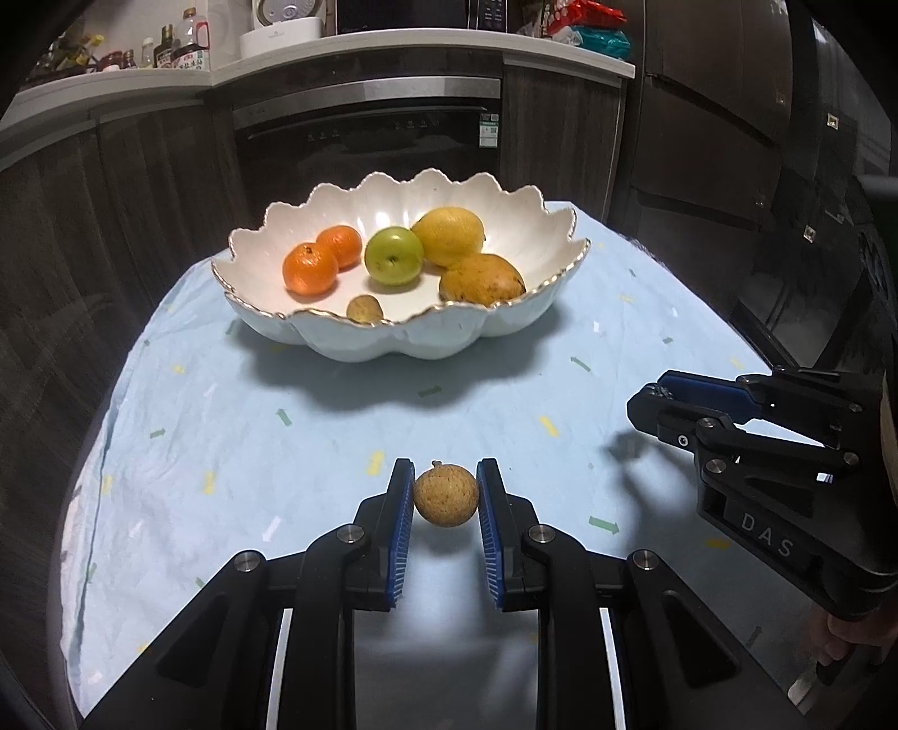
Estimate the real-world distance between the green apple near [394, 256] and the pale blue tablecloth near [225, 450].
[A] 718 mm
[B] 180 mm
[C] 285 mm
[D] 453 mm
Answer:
[B]
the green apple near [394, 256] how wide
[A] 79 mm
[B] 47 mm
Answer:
[B]
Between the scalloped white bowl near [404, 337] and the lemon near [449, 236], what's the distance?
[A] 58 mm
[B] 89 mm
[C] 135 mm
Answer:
[C]
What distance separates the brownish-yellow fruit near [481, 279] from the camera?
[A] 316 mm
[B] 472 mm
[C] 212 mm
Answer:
[C]
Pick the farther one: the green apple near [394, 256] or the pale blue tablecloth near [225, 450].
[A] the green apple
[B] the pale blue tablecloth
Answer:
[A]
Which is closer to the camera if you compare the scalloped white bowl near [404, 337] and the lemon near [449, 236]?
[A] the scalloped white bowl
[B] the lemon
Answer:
[A]
